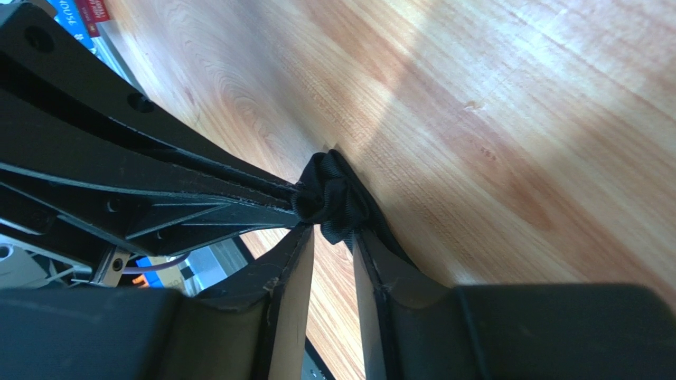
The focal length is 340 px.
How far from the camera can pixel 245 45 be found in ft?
0.565

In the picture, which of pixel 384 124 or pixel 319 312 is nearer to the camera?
pixel 384 124

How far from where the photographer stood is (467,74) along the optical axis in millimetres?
87

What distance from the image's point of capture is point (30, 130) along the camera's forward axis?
0.102 m

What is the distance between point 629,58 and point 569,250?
46 millimetres

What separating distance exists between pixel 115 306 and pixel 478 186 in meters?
0.092

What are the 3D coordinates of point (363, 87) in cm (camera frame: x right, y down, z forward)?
(1.0, -3.5, 11.8)

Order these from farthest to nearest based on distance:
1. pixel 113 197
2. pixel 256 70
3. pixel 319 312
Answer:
pixel 319 312, pixel 256 70, pixel 113 197

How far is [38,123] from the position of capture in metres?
0.104

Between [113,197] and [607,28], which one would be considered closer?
[607,28]

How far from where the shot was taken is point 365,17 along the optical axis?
10.5 cm

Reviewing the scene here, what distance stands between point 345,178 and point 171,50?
214mm

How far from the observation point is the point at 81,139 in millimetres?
112

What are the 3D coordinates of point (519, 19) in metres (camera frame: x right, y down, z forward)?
(0.040, -0.036, 0.072)

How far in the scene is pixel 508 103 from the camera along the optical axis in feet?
0.268

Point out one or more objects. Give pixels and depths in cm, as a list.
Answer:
- small coil (333,198): 14.1 cm

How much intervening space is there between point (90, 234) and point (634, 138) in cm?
19.4

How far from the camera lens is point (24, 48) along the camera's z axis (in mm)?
103
